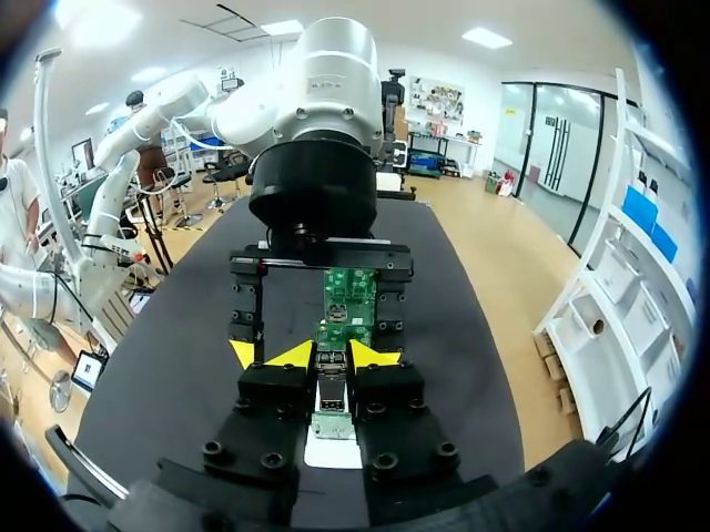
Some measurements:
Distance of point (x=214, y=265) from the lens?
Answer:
48.3 cm
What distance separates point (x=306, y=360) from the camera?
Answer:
9.0 cm
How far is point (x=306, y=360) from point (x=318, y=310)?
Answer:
30.5 cm
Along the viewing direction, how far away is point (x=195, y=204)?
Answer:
271.4 cm
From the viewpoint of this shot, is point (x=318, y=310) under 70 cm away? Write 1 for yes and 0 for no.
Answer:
1
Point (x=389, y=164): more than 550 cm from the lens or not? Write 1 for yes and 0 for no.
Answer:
0
